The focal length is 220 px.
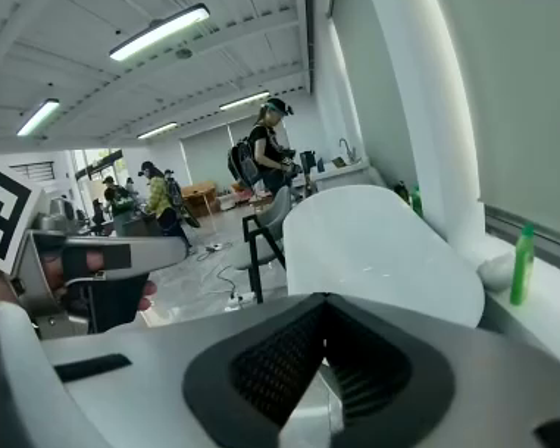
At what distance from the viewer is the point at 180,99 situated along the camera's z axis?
4.198m

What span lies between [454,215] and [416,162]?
0.289m

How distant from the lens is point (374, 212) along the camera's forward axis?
1.317 m

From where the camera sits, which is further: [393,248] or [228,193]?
[228,193]

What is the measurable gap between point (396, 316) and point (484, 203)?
93.2 cm

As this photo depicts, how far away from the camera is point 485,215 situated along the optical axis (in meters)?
0.700

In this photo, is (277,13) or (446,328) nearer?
(446,328)

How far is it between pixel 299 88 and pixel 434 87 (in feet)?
13.667

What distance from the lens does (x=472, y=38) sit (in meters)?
0.390

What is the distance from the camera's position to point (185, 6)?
1.675 metres

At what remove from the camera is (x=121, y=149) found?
4.609 meters

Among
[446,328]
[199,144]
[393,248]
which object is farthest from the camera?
[199,144]

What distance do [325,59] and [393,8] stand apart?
2177 mm

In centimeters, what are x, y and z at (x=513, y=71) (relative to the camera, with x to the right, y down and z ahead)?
(63.0, -40.6, 30.7)

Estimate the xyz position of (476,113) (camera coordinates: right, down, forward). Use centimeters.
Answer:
(68.1, -37.2, 52.3)

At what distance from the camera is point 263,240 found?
137.0cm

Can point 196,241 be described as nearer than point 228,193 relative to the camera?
Yes

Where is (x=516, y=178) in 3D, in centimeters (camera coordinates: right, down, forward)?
(72.9, -11.6, 44.3)

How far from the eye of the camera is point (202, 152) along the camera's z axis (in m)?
4.527

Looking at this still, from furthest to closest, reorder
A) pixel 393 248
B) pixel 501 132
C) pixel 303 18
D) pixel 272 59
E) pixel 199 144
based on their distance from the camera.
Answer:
pixel 199 144 → pixel 272 59 → pixel 303 18 → pixel 393 248 → pixel 501 132

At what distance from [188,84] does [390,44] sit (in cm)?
412.6

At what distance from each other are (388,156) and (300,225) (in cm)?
95.6

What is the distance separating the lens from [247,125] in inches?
167.50
